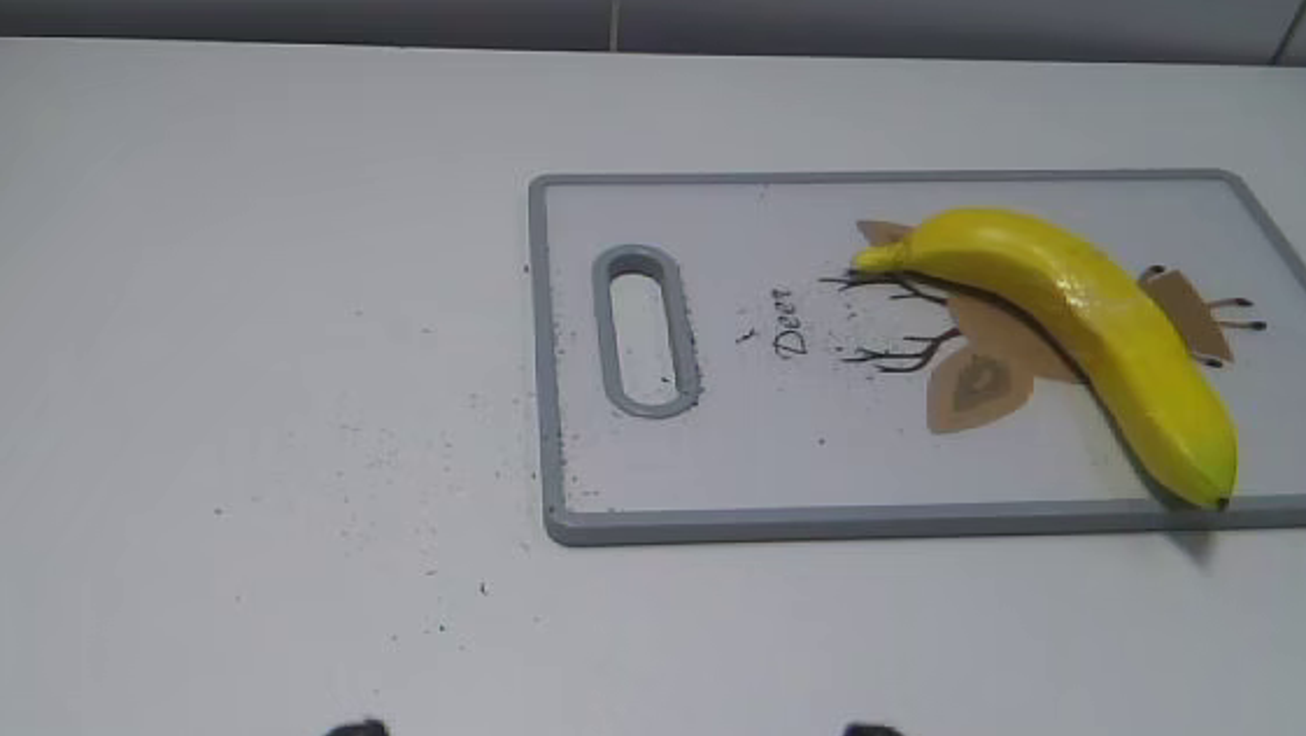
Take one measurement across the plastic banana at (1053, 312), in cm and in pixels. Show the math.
Actual span ≈ 16.3 cm
Endpoints: (923, 221), (1235, 441)
Span in the image = √((1235 − 923)² + (441 − 221)²) = 382 px
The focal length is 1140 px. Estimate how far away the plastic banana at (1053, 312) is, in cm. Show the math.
Distance from the camera = focal length × actual span / span in the image = 1140 × 16.3 / 382 = 48.6 cm
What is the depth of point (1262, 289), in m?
0.533
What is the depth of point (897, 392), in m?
0.479
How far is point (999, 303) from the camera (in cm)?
51.7
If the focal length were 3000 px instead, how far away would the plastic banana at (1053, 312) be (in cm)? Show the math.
Distance from the camera = focal length × actual span / span in the image = 3000 × 16.3 / 382 = 128.0 cm
